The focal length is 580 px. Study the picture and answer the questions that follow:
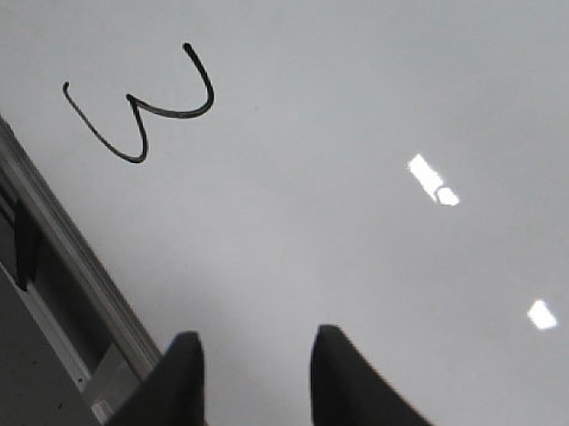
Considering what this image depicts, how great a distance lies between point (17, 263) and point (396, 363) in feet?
1.541

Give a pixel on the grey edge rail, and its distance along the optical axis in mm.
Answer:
(58, 239), 349 mm

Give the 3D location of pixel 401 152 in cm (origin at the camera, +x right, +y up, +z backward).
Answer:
(5.4, 2.8, -27.3)

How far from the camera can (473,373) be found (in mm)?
274

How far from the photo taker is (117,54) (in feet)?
1.062

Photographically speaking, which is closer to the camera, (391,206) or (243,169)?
(391,206)

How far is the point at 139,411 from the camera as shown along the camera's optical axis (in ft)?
0.271

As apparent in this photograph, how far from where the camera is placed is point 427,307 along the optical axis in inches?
10.95

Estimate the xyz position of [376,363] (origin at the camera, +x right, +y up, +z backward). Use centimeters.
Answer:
(4.6, -7.4, -29.1)

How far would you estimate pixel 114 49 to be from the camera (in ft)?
1.063

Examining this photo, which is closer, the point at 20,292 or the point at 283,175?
the point at 283,175

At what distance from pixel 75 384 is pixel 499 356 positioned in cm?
56.6

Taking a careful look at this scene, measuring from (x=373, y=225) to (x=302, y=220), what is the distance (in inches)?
1.41

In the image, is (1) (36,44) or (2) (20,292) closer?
(1) (36,44)

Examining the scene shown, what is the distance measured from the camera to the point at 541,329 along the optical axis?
0.856 feet

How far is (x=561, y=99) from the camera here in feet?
0.809

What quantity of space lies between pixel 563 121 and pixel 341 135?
0.311ft

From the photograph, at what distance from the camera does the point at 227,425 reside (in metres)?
0.327
